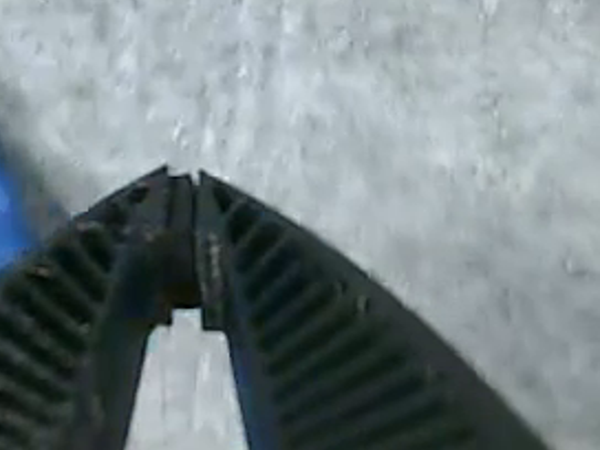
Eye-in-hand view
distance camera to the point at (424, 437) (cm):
9.1
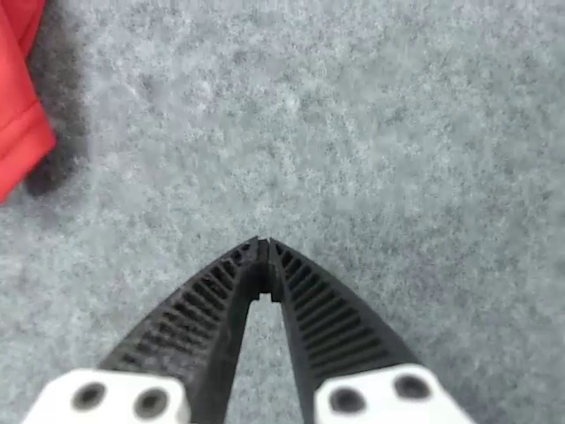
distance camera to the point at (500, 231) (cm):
16.0
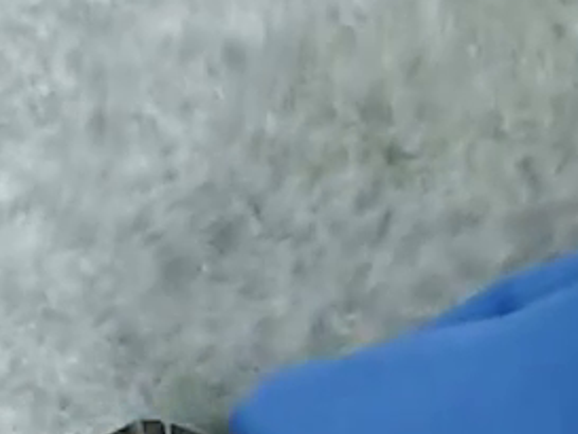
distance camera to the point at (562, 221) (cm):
13.5
